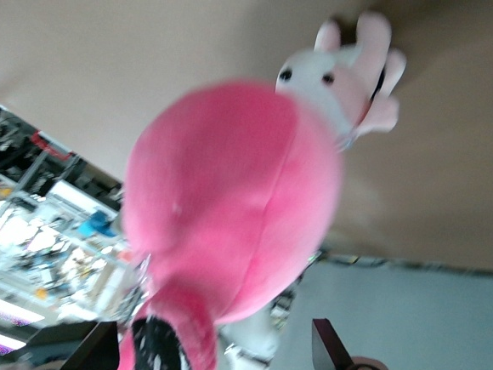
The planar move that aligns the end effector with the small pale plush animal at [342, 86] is 114 mm to the right and 157 mm up.
